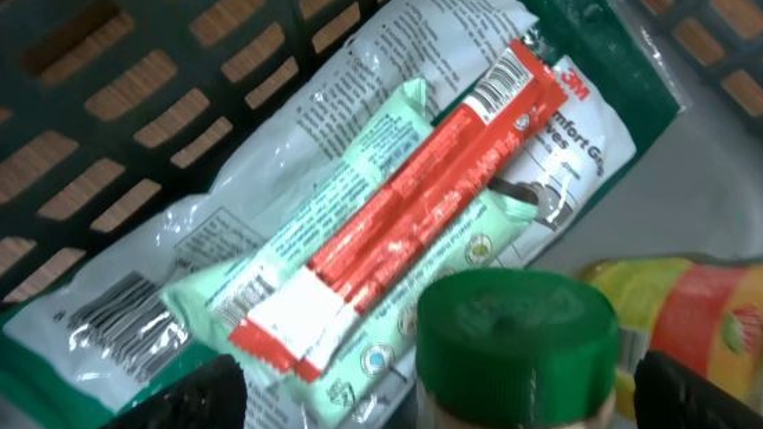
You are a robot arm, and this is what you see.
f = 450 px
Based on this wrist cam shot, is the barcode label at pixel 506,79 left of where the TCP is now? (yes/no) No.
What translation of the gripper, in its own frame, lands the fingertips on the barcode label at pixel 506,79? 25 mm to the right, then 44 mm up, then 110 mm forward.
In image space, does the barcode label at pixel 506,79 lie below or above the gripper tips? Above.
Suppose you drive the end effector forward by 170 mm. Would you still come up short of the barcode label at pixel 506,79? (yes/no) No.
